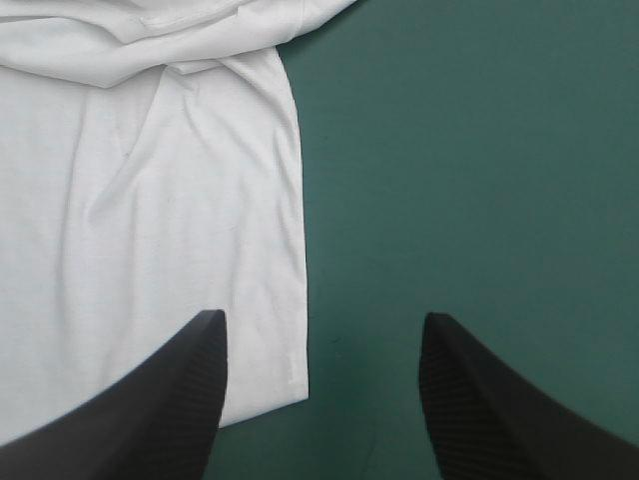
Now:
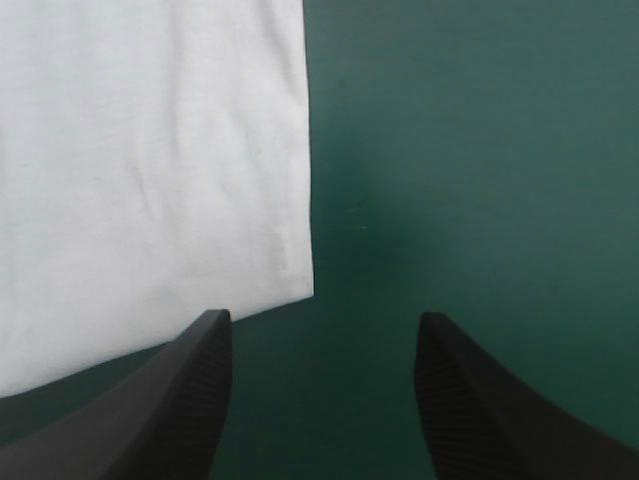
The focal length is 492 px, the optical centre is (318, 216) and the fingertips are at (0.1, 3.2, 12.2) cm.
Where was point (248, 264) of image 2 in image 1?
[270, 376]
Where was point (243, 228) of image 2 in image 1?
[268, 353]
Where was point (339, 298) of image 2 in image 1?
[324, 400]
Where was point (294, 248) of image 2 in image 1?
[297, 366]
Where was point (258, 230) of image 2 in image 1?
[276, 355]
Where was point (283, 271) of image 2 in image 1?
[290, 380]
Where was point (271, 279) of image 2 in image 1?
[283, 385]
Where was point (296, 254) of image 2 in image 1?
[298, 370]
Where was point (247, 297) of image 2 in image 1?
[268, 397]
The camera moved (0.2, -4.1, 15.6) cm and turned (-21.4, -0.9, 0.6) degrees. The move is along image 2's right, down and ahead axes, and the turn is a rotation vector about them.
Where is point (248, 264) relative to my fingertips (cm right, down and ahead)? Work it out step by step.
Match in image 1: (270, 376)
Lens distortion: small
Without the rotation = (270, 376) rotated by (21.4, 0.9, -0.6) degrees = (281, 187)
Shift in y = 187 - 264 = -77 px
Pixels from centre = 187 - 216 = -29 px
Depth = (focal length × move down - pixels from centre × move ahead) / shift = (492 × (-4.1) - (-29) × 15.6) / (-77) = (-2017.2 - (-452.4)) / (-77) = -1564.8 / (-77) = 20.3 cm
Right of the camera = (x - centre x) × depth / focal length = (248 - 318) × 20.3 / 492 = -2.9 cm
Down from the camera = (y - centre y) × depth / focal length = (264 - 216) × 20.3 / 492 = 2.0 cm
From the fingertips = (right, down, depth) - fingertips = (-2.9, 2.0, 20.3) - (0.1, 3.2, 12.2) = (-3.0, -1.2, 8.1) cm
Would the fingertips close on that exact spot? no
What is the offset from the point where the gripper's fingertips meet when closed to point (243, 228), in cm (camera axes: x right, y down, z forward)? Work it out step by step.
Match in image 1: (268, 353)
Lens distortion: small
Without the rotation = (268, 353) rotated by (21.4, 0.9, -0.6) degrees = (278, 166)
Shift in y = 166 - 228 = -62 px
Pixels from centre = 166 - 216 = -50 px
Depth = (focal length × move down - pixels from centre × move ahead) / shift = (492 × (-4.1) - (-50) × 15.6) / (-62) = (-2017.2 - (-780)) / (-62) = -1237.2 / (-62) = 20.0 cm
Right of the camera = (x - centre x) × depth / focal length = (243 - 318) × 20.0 / 492 = -3.0 cm
Down from the camera = (y - centre y) × depth / focal length = (228 - 216) × 20.0 / 492 = 0.5 cm
From the fingertips = (right, down, depth) - fingertips = (-3.0, 0.5, 20.0) - (0.1, 3.2, 12.2) = (-3.1, -2.7, 7.8) cm
Would the fingertips close on that exact spot? no
